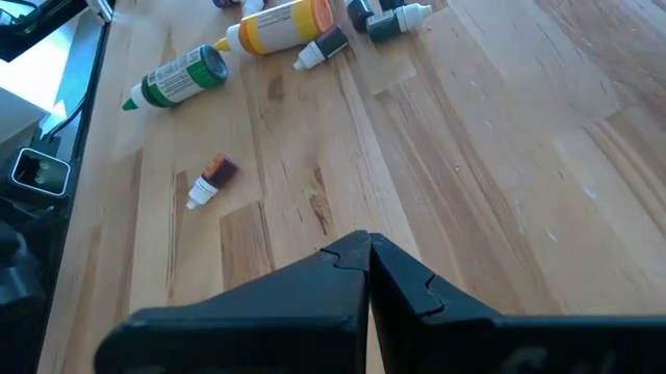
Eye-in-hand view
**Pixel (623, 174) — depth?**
around 0.164 metres

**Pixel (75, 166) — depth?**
around 0.366 metres

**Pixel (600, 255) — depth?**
around 0.154 metres

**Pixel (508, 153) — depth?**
around 0.191 metres

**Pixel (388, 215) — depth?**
around 0.204 metres

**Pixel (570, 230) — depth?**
around 0.163 metres

